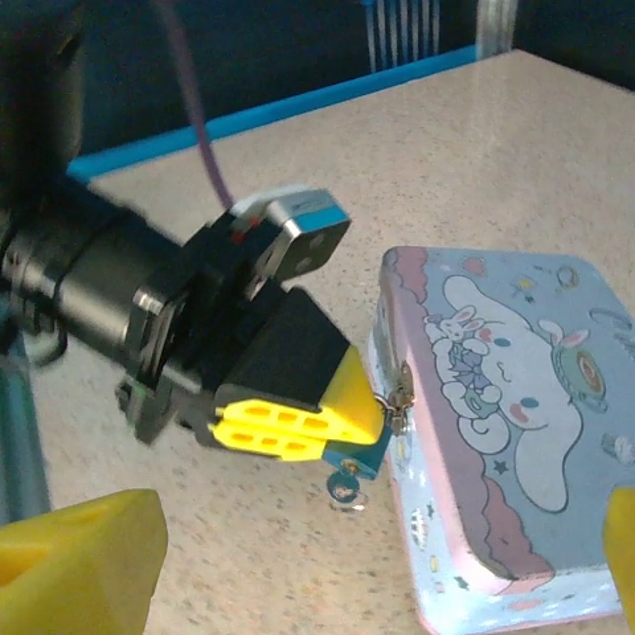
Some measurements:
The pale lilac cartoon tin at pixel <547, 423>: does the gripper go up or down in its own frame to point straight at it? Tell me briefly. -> Go down.
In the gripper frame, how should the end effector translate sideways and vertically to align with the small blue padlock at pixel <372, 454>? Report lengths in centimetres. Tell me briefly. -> It's 0.3 centimetres left and 7.4 centimetres down.
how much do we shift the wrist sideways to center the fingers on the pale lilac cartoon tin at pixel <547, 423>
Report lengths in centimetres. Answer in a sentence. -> The TCP must translate sideways to align with the pale lilac cartoon tin at pixel <547, 423>, by 7.1 centimetres right.
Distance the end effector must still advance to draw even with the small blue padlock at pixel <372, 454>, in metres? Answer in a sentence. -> The small blue padlock at pixel <372, 454> lies ahead of the gripper tips, along the gripper axis, by 0.104 metres.
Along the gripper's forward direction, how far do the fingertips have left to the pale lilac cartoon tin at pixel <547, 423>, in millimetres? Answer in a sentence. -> Moving straight along its axis, the tool tip reaches the level of the pale lilac cartoon tin at pixel <547, 423> after 111 millimetres.
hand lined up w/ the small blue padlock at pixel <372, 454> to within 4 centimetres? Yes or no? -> no
